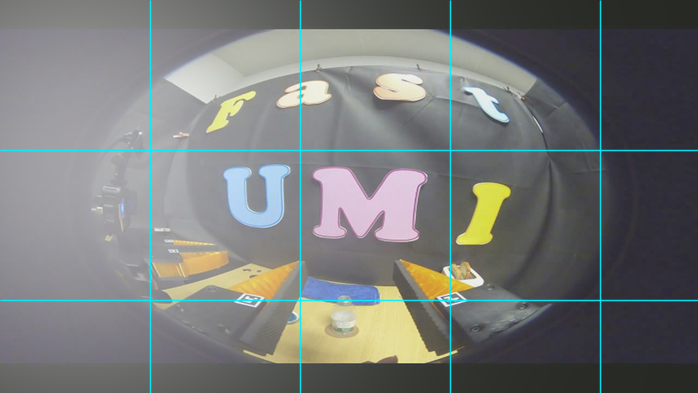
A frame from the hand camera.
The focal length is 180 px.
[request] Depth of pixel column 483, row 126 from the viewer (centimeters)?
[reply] 53.0
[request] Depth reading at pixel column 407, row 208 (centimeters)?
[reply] 61.9
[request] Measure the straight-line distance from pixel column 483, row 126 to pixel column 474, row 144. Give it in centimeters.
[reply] 14.6
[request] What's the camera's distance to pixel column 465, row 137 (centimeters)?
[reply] 55.1
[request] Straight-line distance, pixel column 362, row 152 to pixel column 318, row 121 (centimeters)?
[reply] 23.6
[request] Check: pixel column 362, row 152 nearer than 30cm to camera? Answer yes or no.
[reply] No
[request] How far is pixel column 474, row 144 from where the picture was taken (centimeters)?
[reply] 55.0
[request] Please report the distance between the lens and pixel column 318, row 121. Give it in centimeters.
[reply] 62.8
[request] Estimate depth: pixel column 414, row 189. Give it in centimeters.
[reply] 60.6
